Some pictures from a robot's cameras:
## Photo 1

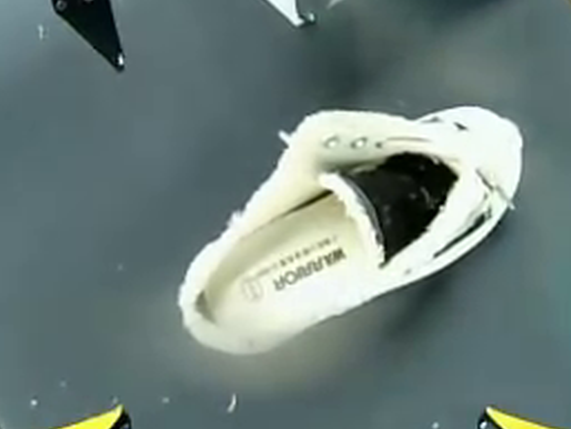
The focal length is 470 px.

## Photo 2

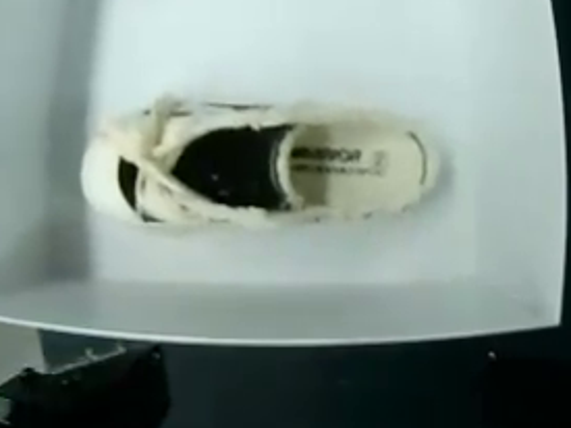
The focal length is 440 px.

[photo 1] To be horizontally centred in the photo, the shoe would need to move left.
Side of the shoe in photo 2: left.
